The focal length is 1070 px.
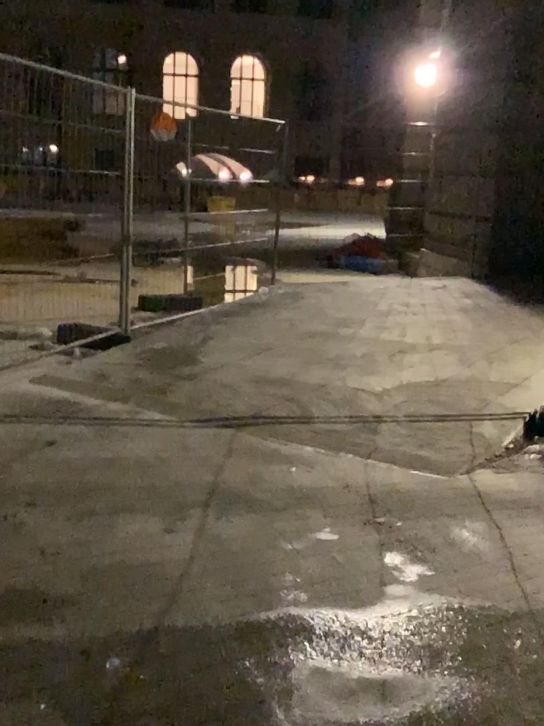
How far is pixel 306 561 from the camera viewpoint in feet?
12.6

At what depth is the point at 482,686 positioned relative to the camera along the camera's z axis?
9.76ft

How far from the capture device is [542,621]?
347cm

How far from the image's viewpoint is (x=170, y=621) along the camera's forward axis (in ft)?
10.6

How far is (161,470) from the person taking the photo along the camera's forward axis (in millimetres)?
4799

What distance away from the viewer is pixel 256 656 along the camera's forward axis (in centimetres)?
304

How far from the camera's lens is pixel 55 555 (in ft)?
12.1

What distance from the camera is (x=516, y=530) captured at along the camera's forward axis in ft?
14.3
